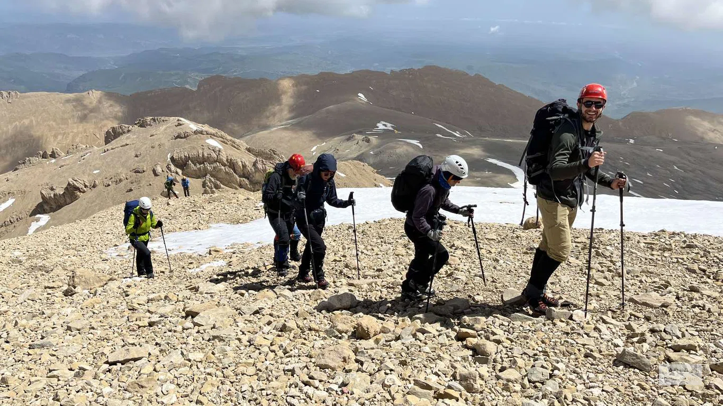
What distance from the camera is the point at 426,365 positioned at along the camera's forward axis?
5.62m

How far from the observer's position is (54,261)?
15.4m

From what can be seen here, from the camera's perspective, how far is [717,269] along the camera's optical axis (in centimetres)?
885

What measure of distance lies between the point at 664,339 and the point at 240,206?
801 inches

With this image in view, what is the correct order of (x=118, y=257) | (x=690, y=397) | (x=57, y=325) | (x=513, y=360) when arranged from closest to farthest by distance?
(x=690, y=397) → (x=513, y=360) → (x=57, y=325) → (x=118, y=257)

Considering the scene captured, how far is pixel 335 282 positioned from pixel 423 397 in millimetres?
5039

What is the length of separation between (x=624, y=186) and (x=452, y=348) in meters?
3.36

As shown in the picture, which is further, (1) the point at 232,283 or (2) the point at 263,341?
(1) the point at 232,283

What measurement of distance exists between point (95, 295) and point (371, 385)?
765 centimetres

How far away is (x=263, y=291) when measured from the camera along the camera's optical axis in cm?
910

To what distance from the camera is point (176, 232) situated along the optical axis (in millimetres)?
20469

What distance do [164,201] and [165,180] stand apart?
18.0 metres

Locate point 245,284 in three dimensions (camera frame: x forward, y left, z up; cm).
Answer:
(1034, 261, -184)

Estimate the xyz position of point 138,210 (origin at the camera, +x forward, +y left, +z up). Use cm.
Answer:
(1282, 620, -20)

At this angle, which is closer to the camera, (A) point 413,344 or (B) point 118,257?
(A) point 413,344

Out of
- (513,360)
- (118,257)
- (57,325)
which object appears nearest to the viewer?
(513,360)

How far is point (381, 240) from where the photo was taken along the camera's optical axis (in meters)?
13.4

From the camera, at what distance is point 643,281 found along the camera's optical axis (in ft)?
28.2

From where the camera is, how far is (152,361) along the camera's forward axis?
602 cm

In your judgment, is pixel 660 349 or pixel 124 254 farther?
pixel 124 254

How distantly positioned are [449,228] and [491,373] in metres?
9.10

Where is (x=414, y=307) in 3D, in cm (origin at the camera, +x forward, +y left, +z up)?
(791, -91, -180)

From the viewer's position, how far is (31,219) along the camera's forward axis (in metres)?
44.6
